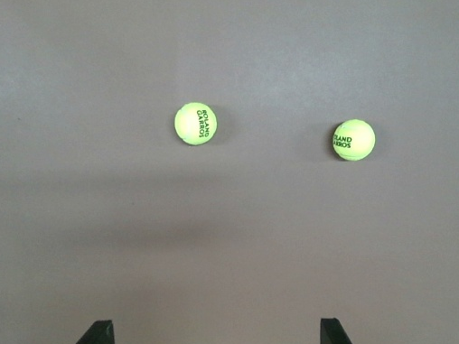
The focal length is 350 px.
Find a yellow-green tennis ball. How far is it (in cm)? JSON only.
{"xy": [195, 120], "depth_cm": 55.8}
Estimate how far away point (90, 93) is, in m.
0.600
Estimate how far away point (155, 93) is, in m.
0.600
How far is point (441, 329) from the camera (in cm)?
69.9
